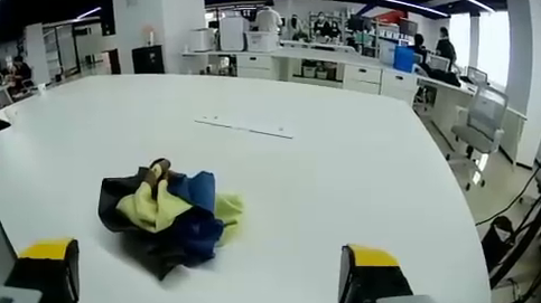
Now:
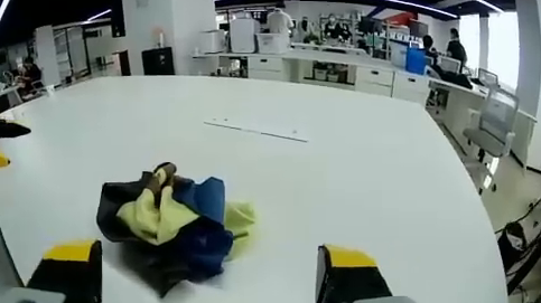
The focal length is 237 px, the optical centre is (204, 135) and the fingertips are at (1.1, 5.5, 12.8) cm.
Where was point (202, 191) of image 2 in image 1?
[194, 184]
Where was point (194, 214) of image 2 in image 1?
[188, 204]
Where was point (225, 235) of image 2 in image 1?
[215, 223]
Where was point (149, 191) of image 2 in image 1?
[147, 184]
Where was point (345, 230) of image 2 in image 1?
[331, 222]
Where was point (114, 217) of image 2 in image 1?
[114, 209]
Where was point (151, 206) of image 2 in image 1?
[149, 198]
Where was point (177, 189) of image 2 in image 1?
[171, 183]
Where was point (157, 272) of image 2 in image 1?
[155, 257]
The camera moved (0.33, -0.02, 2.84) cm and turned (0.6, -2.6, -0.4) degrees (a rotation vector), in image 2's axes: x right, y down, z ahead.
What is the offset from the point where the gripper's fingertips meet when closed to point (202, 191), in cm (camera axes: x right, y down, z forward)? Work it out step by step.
In image 1: (194, 184)
Lens distortion: small
Without the rotation = (194, 184) rotated by (-0.6, 2.6, 0.4) degrees = (204, 187)
Disparity in y = 187 - 191 = -4 px, too small to triangulate
Estimated depth ≈ 27.5 cm
Right of the camera ≈ -0.3 cm
Down from the camera ≈ 6.7 cm
Offset = (right, down, depth) - fingertips = (-0.3, 6.7, 27.5) - (1.1, 5.5, 12.8) = (-1.4, 1.2, 14.7) cm
If I closed now, would that point be between the fingertips? no
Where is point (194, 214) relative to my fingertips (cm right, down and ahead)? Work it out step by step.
In image 1: (188, 204)
Lens distortion: small
Without the rotation = (188, 204) rotated by (-0.6, 2.6, 0.4) degrees = (198, 206)
Disparity in y = 206 - 214 = -8 px, too small to triangulate
Estimated depth ≈ 25.3 cm
Right of the camera ≈ -1.1 cm
Down from the camera ≈ 8.8 cm
Offset = (right, down, depth) - fingertips = (-1.1, 8.8, 25.3) - (1.1, 5.5, 12.8) = (-2.2, 3.3, 12.5) cm
If I closed now, would that point be between the fingertips? no
